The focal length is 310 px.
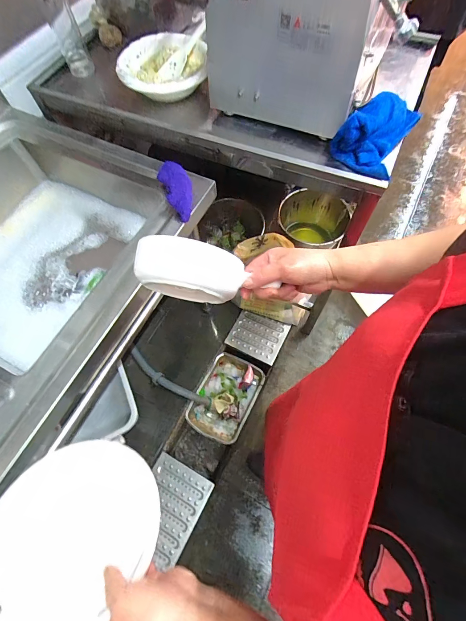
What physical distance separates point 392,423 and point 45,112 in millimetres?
1116

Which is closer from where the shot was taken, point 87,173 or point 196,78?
point 196,78

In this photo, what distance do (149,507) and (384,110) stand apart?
32.99 inches

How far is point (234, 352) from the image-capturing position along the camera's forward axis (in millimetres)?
1414

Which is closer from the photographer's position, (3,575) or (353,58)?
(3,575)

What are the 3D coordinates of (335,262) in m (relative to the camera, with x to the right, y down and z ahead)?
(0.128, -0.060, 0.384)

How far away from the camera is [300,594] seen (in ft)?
0.66

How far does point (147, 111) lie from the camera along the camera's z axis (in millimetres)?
822

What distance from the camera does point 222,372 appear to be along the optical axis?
1.39 meters

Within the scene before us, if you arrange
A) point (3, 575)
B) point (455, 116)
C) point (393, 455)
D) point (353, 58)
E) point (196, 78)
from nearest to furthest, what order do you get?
point (393, 455)
point (3, 575)
point (353, 58)
point (196, 78)
point (455, 116)

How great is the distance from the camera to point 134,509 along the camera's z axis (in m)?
0.38

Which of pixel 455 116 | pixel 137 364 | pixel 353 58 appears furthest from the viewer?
pixel 455 116

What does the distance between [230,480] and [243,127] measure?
1.17m

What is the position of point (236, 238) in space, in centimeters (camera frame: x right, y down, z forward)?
(1.6, -35.3, 149.9)

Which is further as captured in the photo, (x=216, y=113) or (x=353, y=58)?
(x=216, y=113)

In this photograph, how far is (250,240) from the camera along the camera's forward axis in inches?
47.13

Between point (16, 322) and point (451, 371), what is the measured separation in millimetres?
911

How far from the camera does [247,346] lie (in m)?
1.39

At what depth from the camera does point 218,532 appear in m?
1.10

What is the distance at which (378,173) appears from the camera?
0.66 metres

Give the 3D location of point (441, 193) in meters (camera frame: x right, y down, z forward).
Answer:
(1.172, -0.659, 1.727)

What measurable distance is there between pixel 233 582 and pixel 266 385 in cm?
67.1

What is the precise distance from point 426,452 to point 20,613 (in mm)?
418
